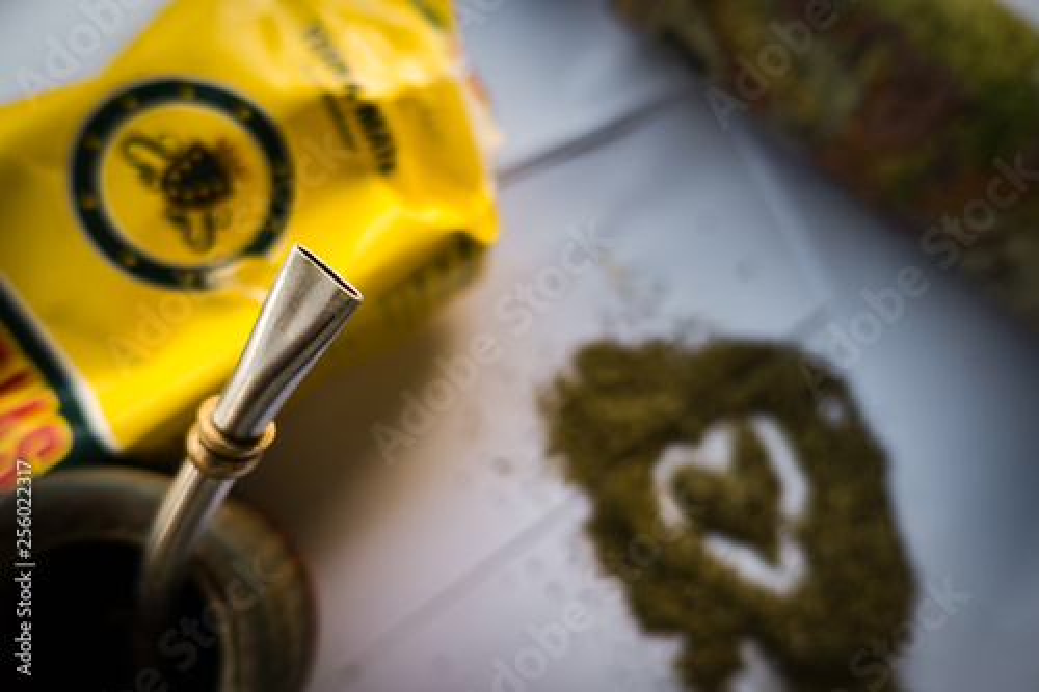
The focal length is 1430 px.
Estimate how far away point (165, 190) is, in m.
0.345
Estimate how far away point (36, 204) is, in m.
0.341
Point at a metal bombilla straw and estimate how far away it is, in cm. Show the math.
Pixel: (244, 416)
Edges: (144, 620), (327, 267)
Apparent span = sqrt((327 - 144)^2 + (620 - 267)^2) = 398 px
True span: about 6.5 cm
Depth = focal length * true span / apparent span = 1430 * 6.5 / 398 = 23.4 cm
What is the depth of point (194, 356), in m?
0.347
